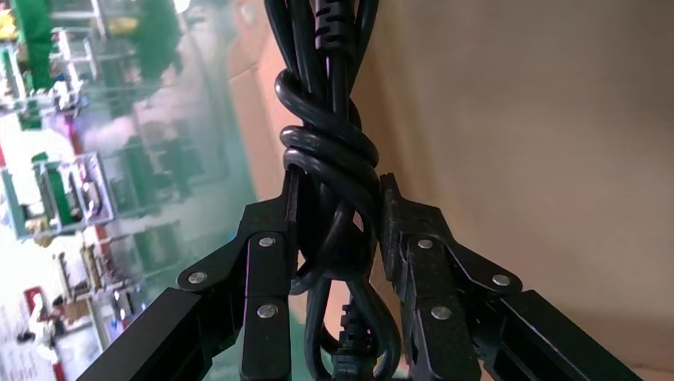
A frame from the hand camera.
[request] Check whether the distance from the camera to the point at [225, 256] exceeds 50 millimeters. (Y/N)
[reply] Y
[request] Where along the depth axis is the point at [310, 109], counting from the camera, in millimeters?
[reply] 148 millimeters
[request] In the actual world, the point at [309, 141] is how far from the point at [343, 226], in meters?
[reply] 0.03 meters
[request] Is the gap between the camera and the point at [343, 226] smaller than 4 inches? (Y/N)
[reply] N
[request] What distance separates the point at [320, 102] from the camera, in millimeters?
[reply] 151 millimeters
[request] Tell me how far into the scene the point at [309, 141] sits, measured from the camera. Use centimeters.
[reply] 15 centimeters
